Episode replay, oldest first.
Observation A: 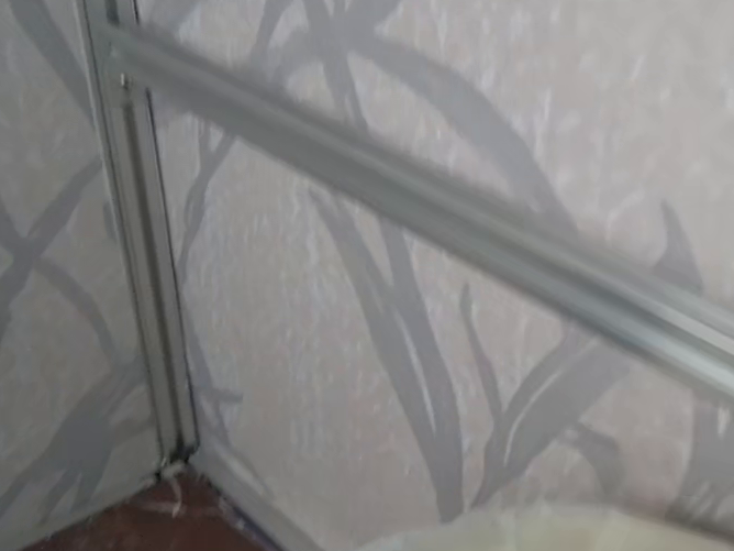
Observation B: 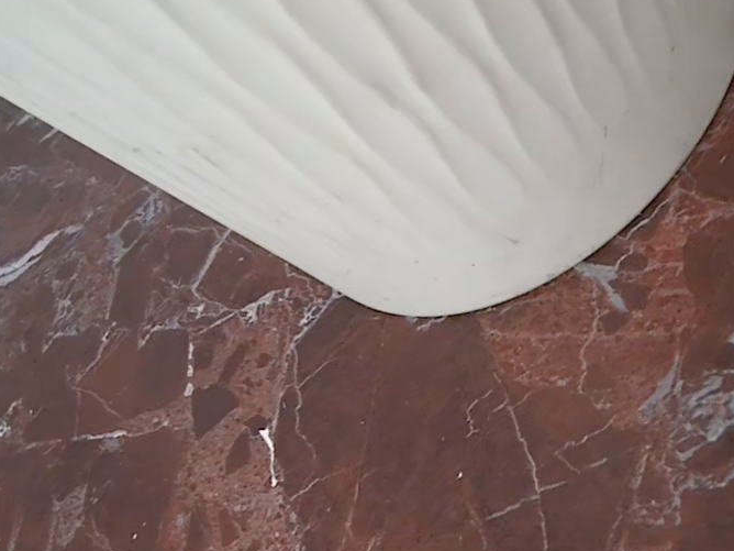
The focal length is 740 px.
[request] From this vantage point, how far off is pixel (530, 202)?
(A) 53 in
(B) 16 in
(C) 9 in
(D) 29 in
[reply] (C)
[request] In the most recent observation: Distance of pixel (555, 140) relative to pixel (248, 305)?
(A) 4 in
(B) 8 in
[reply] (B)
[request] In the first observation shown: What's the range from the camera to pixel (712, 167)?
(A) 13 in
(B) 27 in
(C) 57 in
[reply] (A)
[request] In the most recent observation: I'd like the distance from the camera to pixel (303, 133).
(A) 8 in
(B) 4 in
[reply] (A)
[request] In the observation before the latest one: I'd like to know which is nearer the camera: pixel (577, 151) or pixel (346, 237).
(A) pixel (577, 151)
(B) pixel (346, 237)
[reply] (A)
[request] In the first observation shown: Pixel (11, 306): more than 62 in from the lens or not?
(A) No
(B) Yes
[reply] (A)
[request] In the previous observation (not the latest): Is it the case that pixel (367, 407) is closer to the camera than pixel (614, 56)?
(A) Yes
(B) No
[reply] (B)
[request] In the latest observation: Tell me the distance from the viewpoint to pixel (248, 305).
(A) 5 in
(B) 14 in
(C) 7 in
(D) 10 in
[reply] (B)
